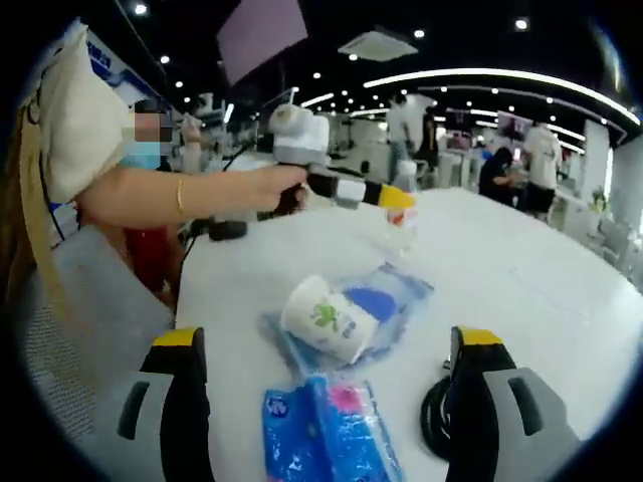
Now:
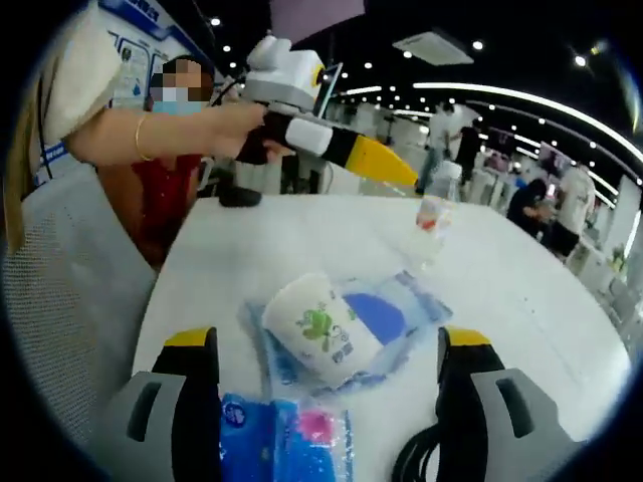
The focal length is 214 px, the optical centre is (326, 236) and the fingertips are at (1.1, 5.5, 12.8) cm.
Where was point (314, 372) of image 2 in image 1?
[331, 352]
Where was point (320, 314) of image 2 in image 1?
[325, 306]
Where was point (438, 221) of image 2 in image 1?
[406, 213]
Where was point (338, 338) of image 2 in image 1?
[344, 320]
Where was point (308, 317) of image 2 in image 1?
[317, 310]
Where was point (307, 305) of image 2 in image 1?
[314, 301]
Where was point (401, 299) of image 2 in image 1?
[388, 285]
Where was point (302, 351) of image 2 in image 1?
[318, 339]
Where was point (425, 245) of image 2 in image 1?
[400, 237]
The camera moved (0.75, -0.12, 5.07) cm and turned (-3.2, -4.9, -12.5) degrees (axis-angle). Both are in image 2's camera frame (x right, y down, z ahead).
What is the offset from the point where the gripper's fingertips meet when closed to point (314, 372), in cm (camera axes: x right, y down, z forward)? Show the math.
Same point in image 1: (331, 352)
Lens distortion: too large to triangulate
Estimated depth ≈ 13.4 cm
Right of the camera ≈ -0.8 cm
Down from the camera ≈ 10.0 cm
From the fingertips = (right, down, depth) - fingertips = (-0.8, 10.0, 13.4) - (1.1, 5.5, 12.8) = (-1.9, 4.5, 0.6) cm
If I closed now, would that point be between the fingertips? no
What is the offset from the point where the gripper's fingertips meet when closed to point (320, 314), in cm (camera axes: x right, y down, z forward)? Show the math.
Same point in image 1: (325, 306)
Lens distortion: small
With the camera's turn undone = (325, 306) rotated by (3.2, 4.9, 12.5) degrees = (329, 293)
Shift in y = 293 - 314 = -21 px
Pixels from centre = 293 - 236 = 57 px
Depth = (focal length · move down - pixels from centre · move ahead) / shift = (214 · (-0.12) - 57 · 5.07) / (-21) = (-25.68 - 288.99) / (-21) = -314.67 / (-21) = 15.0 cm
Right of the camera ≈ -0.4 cm
Down from the camera ≈ 5.8 cm
From the fingertips = (right, down, depth) - fingertips = (-0.4, 5.8, 15.0) - (1.1, 5.5, 12.8) = (-1.5, 0.3, 2.2) cm
If I closed now, would that point be between the fingertips? no
